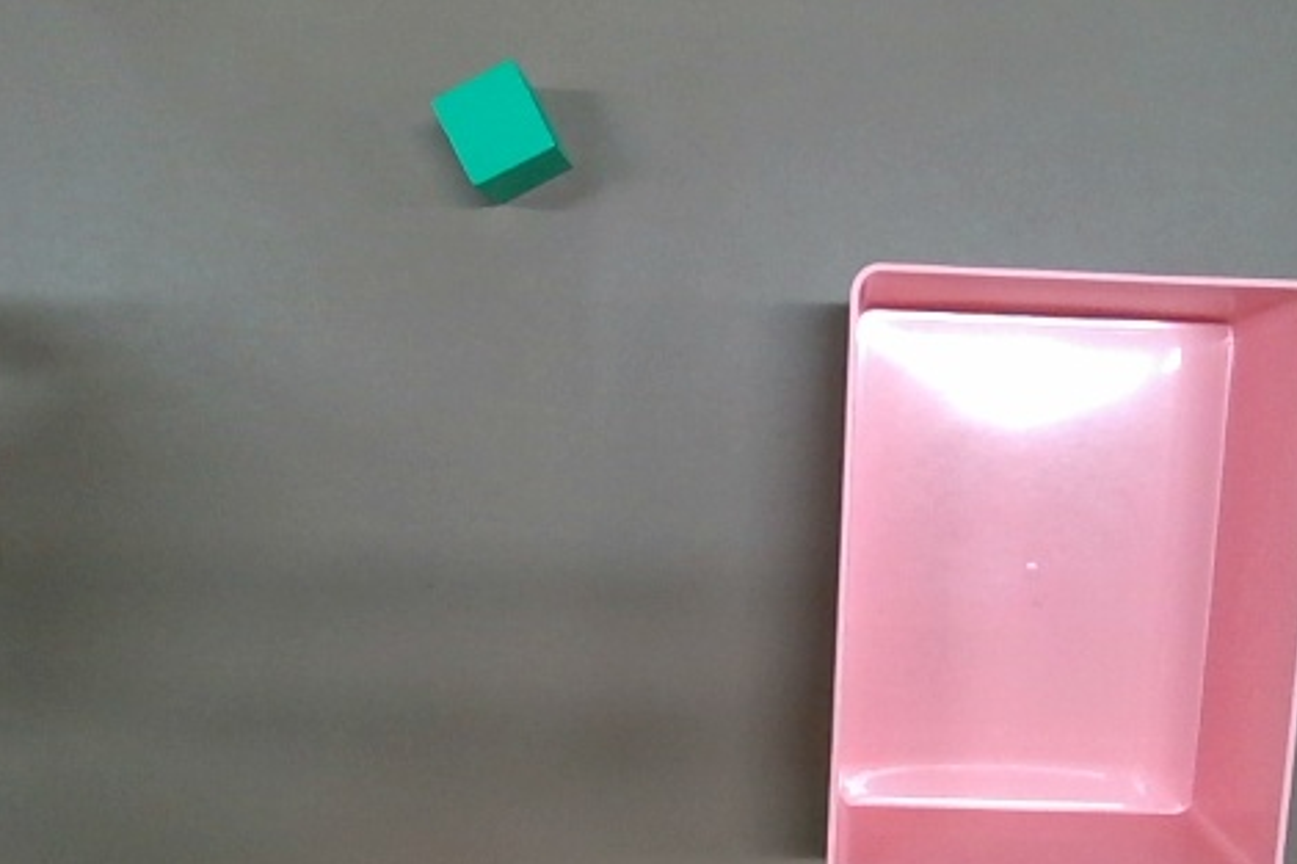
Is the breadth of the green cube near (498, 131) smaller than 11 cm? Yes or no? Yes.
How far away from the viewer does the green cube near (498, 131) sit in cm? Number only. 54.7
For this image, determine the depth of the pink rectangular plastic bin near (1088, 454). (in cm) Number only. 62.4
